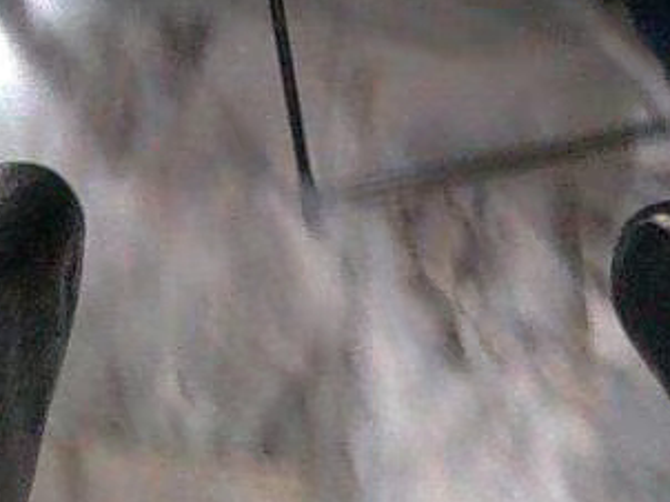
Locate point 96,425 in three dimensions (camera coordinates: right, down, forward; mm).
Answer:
(-253, 184, 970)

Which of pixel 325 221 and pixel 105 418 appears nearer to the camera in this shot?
pixel 105 418

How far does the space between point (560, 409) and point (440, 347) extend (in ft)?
0.468

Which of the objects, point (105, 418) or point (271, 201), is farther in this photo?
point (271, 201)

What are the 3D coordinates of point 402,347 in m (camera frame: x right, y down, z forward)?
(0.076, 0.106, 1.018)

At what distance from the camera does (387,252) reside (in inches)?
44.00

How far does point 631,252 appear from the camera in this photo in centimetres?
10.1

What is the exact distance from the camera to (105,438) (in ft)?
3.147

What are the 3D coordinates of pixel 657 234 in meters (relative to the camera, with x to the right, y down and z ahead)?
(0.033, -0.002, 0.095)

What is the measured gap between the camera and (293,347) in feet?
3.363

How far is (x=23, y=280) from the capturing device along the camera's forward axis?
0.081 m

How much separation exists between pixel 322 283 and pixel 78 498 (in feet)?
1.193

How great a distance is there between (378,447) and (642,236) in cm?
86.1

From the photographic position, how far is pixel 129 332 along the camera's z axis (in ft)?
3.453

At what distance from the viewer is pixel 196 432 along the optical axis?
957 mm

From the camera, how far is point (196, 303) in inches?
42.39

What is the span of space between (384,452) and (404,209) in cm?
35.0

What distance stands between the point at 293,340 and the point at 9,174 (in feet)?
3.101

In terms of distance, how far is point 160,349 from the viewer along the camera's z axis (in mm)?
1032

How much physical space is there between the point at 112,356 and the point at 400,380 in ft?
1.071
